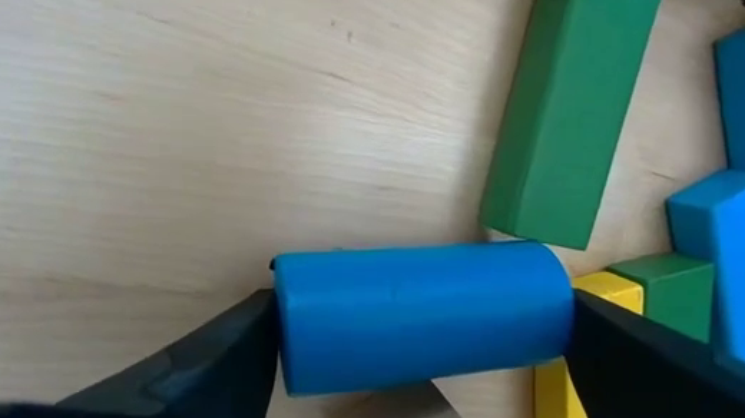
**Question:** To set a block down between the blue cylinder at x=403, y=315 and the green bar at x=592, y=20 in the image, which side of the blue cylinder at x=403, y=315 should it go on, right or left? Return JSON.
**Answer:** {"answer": "right"}

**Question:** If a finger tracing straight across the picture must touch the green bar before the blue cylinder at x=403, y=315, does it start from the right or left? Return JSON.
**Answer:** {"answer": "right"}

